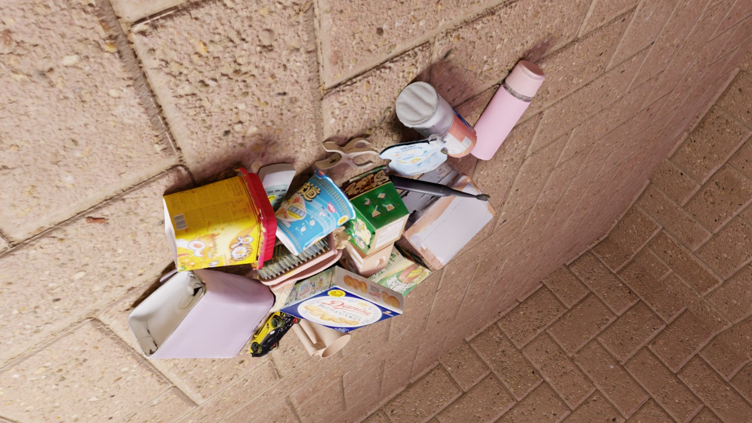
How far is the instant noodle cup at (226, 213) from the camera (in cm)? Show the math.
Edges: (164, 219), (276, 219)
Physical size ≈ 14.7 cm
Apparent size = 276 - 164 = 112 px
Focal length ≈ 540 px
Depth = focal length · physical size / apparent size = 540 · 14.7 / 112 = 70.9 cm
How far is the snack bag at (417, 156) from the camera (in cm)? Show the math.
Edges: (379, 157), (444, 142)
Physical size ≈ 11.3 cm
Apparent size = √((444 - 379)² + (157 - 142)²) = 67 px
Depth = focal length · physical size / apparent size = 540 · 11.3 / 67 = 91.1 cm
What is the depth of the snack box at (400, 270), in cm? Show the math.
Edges: (415, 255), (389, 288)
Physical size ≈ 10.6 cm
Apparent size = √((415 - 389)² + (288 - 255)²) = 42 px
Depth = focal length · physical size / apparent size = 540 · 10.6 / 42 = 136.3 cm
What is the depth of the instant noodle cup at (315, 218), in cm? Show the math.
Edges: (281, 242), (341, 190)
Physical size ≈ 12.3 cm
Apparent size = √((341 - 281)² + (242 - 190)²) = 79 px
Depth = focal length · physical size / apparent size = 540 · 12.3 / 79 = 84.1 cm
